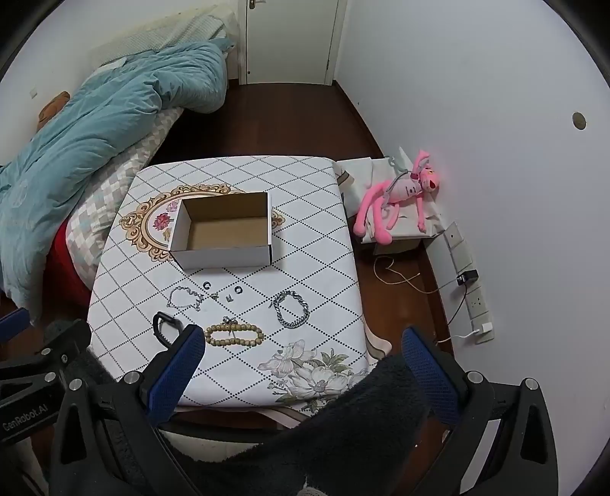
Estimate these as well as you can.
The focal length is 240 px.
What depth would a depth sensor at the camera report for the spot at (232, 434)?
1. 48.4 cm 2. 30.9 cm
2

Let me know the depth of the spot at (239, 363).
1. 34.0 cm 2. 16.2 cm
1

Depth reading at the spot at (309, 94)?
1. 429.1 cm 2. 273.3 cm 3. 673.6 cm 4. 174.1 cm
4

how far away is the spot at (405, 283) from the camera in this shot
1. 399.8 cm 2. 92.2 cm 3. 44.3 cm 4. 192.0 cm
2

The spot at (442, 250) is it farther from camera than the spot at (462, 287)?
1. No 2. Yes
2

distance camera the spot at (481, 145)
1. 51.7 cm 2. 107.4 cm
1

